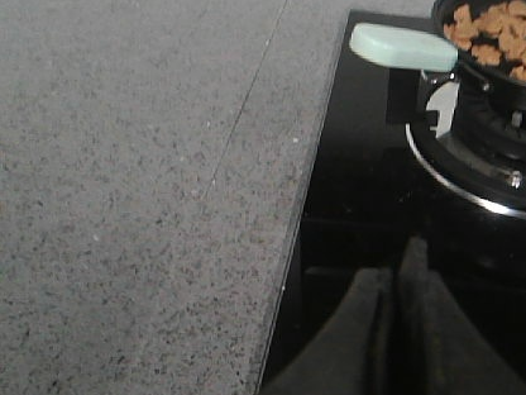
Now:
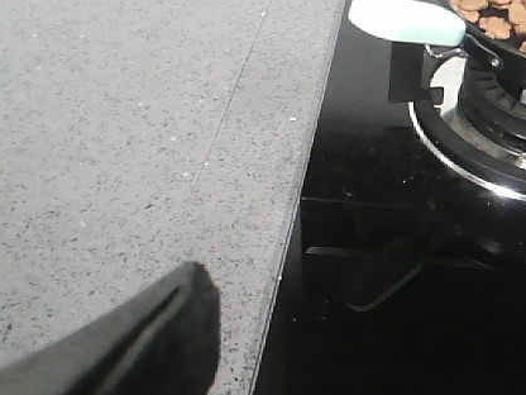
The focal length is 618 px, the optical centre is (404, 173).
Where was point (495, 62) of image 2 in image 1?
[485, 87]
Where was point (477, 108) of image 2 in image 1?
[470, 129]
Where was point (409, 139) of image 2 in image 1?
[406, 159]
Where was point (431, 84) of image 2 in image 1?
[427, 107]
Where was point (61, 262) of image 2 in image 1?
[76, 274]
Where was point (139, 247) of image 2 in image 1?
[150, 259]
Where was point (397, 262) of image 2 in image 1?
hidden
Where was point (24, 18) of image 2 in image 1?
[40, 46]
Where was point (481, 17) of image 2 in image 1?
[473, 45]
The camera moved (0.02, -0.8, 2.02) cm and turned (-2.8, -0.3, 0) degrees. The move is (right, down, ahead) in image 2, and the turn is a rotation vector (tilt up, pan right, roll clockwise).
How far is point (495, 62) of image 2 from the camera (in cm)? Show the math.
Match in image 1: (485, 87)
Lens distortion: small
Without the rotation = (485, 87) rotated by (2.8, 0.3, 0) degrees = (489, 56)
Disparity in x = 489 - 495 = -6 px, too small to triangulate
Depth: about 33.2 cm
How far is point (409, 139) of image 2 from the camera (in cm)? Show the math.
Match in image 1: (406, 159)
Lens distortion: small
Without the rotation = (406, 159) rotated by (2.8, 0.3, 0) degrees = (409, 129)
Disparity in y = 129 - 139 = -10 px
Pixels from centre = 129 - 173 = -44 px
Depth = (focal length * move down - pixels from centre * move ahead) / disparity = (618 * (-0.8) - (-44) * 2.02) / (-10) = (-494.4 - (-88.88)) / (-10) = -405.52 / (-10) = 40.6 cm
